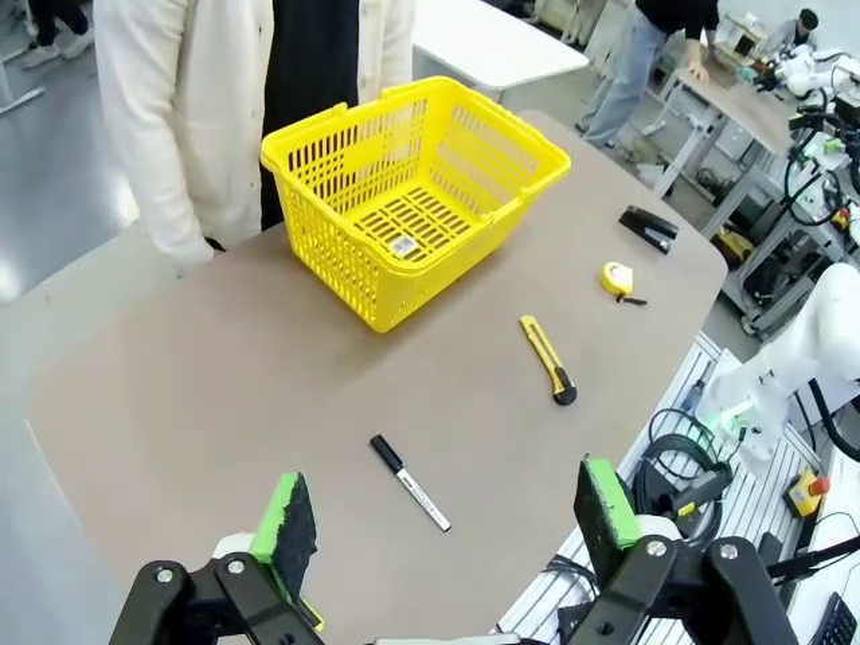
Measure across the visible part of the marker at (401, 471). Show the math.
Actual size ≈ 13.7 cm
Edge pixels: (374, 438), (449, 529)
Size in pixels = √((449 − 374)² + (529 − 438)²) = 118 px
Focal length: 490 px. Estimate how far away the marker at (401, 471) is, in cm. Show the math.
Distance from the camera = focal length × actual size / size in pixels = 490 × 13.7 / 118 = 56.9 cm
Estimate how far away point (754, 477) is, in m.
0.816
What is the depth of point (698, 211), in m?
2.640
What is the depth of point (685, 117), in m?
3.333
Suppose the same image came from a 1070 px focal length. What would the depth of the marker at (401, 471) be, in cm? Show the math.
Distance from the camera = focal length × actual size / size in pixels = 1070 × 13.7 / 118 = 124.2 cm
